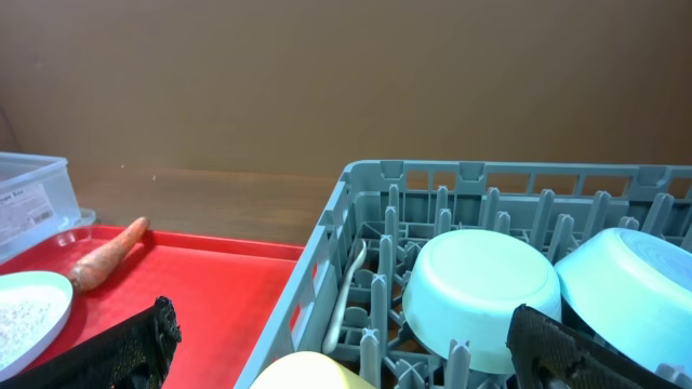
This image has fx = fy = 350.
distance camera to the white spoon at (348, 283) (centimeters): 35.1
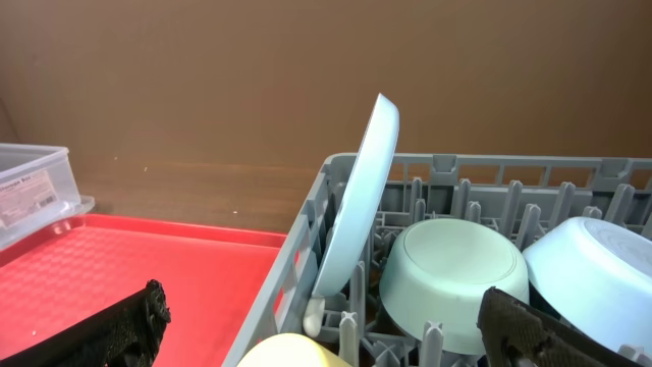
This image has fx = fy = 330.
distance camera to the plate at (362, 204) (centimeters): 20.4
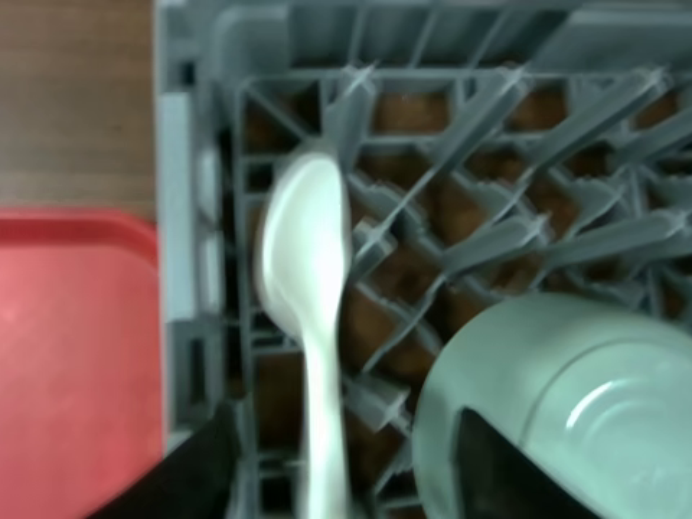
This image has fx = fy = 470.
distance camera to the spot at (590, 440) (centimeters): 13.9
